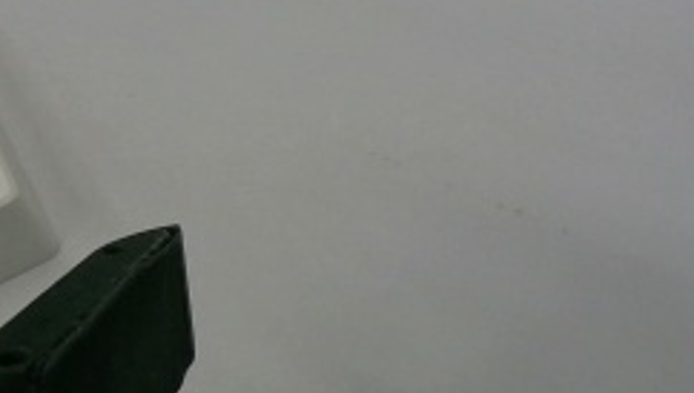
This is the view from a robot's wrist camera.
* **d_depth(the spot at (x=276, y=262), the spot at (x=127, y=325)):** 10 cm
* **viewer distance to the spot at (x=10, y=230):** 17 cm
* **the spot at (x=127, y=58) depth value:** 26 cm
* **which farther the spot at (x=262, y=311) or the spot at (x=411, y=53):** The spot at (x=411, y=53)
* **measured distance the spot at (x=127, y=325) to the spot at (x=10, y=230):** 12 cm
